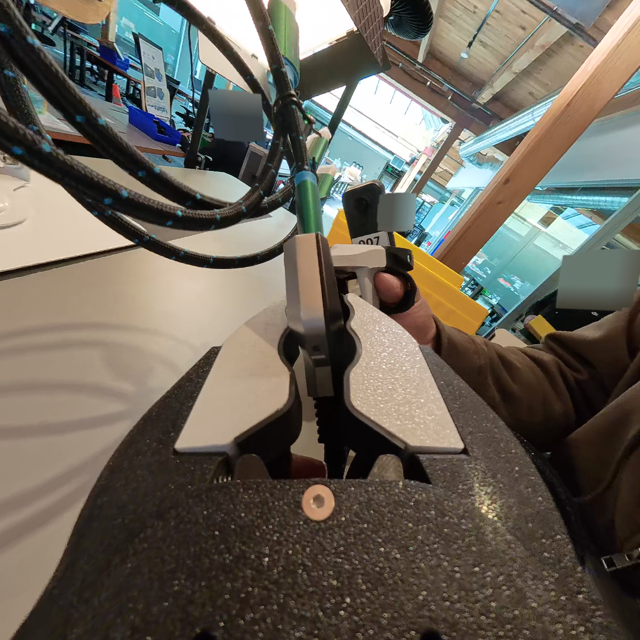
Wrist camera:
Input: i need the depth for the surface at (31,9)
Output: That's 265.5 cm.
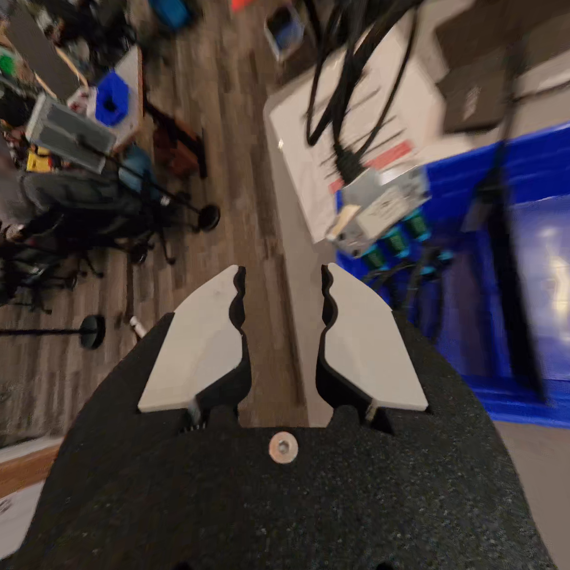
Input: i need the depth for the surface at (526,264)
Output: That's 25.3 cm.
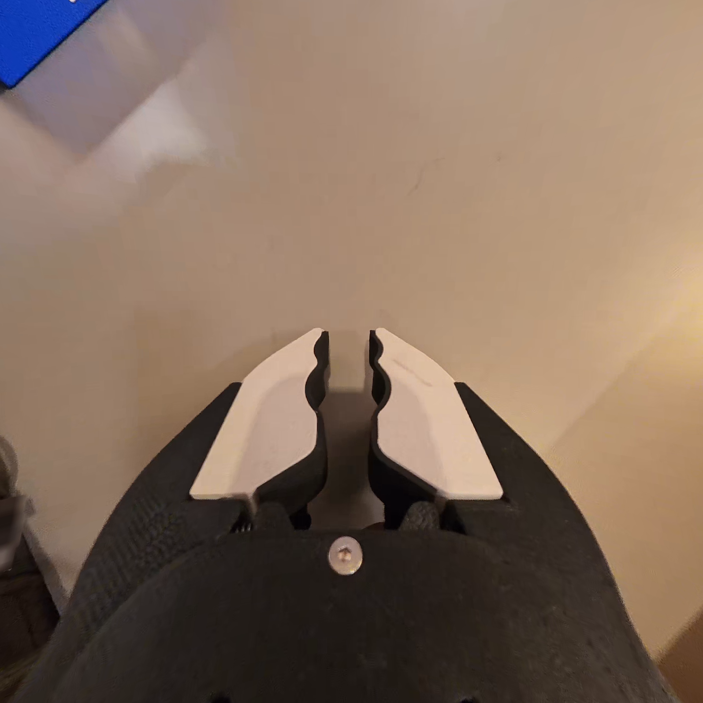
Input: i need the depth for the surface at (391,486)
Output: That's 7.1 cm.
